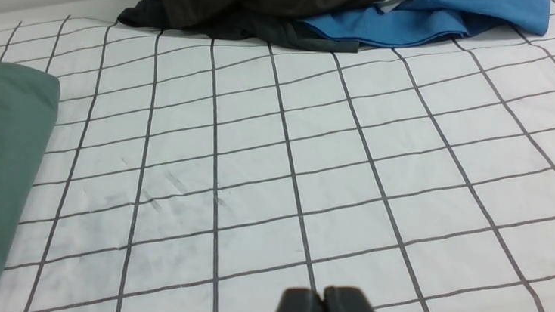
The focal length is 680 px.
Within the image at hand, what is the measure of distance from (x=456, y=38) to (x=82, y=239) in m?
0.314

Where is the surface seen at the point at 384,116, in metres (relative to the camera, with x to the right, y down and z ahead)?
(0.071, -0.026, 0.451)

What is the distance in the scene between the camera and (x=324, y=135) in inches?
17.47

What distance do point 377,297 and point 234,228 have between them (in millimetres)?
97

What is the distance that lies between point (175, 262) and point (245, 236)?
4.0cm

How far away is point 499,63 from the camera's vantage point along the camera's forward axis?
484mm

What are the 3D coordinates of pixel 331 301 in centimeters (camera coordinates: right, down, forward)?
(0.8, 2.3, 10.7)

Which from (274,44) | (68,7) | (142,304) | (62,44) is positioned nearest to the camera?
(142,304)

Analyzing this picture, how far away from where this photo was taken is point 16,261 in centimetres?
39.0

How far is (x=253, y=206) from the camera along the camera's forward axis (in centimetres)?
39.5

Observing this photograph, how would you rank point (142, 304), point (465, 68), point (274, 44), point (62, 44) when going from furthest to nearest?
point (62, 44)
point (274, 44)
point (465, 68)
point (142, 304)

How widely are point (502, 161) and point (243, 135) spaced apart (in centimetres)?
16.8

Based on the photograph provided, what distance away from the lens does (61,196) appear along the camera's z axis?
436mm

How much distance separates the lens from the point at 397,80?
0.487m

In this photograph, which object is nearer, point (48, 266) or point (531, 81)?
point (48, 266)

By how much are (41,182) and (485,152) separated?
28.2 centimetres

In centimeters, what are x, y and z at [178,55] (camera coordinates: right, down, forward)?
(-8.4, -8.5, 58.1)

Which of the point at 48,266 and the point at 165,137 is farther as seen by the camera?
the point at 165,137

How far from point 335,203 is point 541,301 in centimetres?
12.4

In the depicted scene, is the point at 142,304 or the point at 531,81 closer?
the point at 142,304

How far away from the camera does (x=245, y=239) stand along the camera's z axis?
0.373m

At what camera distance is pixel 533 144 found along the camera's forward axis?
1.308 feet

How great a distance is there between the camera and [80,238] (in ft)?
1.299
